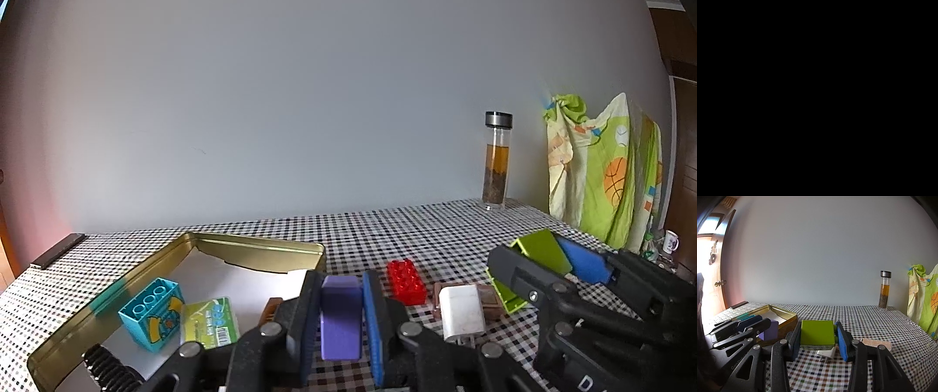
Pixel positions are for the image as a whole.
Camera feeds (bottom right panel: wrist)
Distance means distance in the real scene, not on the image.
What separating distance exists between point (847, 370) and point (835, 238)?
0.554 meters

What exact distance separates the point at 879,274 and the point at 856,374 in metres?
0.548

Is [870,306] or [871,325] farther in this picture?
[870,306]

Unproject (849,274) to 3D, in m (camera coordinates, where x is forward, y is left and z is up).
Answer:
(0.468, -0.160, 0.136)

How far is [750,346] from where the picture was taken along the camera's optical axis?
6.7cm

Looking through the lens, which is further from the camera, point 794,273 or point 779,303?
point 779,303

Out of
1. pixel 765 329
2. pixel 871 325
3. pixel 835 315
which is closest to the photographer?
pixel 765 329

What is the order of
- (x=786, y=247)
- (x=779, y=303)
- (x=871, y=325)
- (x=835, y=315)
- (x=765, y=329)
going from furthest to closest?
(x=779, y=303)
(x=786, y=247)
(x=835, y=315)
(x=871, y=325)
(x=765, y=329)

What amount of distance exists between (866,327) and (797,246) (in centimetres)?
53.2

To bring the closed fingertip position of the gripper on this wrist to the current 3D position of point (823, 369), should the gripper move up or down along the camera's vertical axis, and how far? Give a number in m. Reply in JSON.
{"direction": "down", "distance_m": 0.110}

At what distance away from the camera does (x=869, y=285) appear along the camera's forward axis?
468 mm

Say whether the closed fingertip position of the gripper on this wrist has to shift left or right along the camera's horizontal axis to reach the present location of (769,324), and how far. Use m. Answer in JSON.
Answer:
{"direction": "left", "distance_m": 0.084}

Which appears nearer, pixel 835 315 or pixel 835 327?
pixel 835 327

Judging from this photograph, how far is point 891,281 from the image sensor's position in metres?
0.435

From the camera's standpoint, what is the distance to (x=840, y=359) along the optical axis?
0.583 feet

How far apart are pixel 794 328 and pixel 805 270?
331 millimetres

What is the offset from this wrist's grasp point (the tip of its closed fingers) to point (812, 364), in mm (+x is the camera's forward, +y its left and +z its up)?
(38, 15, -106)

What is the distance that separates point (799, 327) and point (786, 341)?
28 millimetres

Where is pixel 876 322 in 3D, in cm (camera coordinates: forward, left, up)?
(32.1, -23.1, -9.4)

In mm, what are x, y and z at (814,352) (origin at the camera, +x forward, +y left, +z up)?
(205, 12, -131)

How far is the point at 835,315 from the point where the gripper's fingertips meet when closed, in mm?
290

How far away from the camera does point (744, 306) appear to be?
0.508 metres

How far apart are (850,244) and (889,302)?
43.2 cm

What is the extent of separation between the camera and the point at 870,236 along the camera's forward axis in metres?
0.385

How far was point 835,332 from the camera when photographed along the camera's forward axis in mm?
104

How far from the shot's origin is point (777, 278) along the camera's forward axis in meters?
0.536

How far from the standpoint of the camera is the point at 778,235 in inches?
18.00
